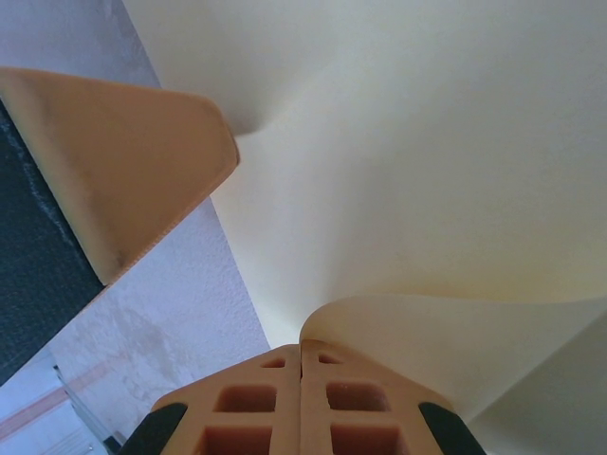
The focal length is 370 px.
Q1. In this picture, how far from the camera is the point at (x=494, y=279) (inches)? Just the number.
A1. 2.5

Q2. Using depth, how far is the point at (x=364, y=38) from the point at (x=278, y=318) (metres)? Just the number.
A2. 0.079

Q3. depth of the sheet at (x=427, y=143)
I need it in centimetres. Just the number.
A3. 6.3

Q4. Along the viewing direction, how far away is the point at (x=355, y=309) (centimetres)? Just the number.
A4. 8.8

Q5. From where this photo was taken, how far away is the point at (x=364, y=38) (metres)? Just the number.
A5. 0.064

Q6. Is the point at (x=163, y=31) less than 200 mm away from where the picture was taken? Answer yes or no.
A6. yes

